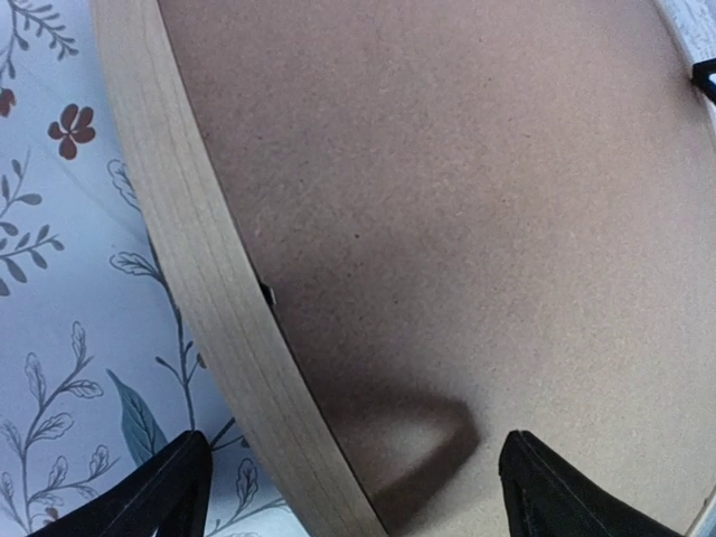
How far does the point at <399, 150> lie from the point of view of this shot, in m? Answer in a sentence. Seen from the camera, the point at <399, 150> lies at a depth of 0.097 m.
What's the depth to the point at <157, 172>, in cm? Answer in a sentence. The depth of the point at <157, 172> is 7.3 cm.
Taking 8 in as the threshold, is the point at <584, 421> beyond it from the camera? No.
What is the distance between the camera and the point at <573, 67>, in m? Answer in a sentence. Seen from the camera, the point at <573, 67> lies at a depth of 0.124 m.
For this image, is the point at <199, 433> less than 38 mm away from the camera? No.
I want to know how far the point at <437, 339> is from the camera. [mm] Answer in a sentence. In camera coordinates, the point at <437, 339> has a depth of 98 mm.
